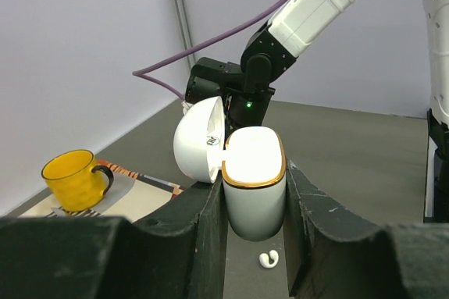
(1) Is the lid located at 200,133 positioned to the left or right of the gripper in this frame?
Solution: Left.
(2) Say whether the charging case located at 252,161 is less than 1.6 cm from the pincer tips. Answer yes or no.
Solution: No.
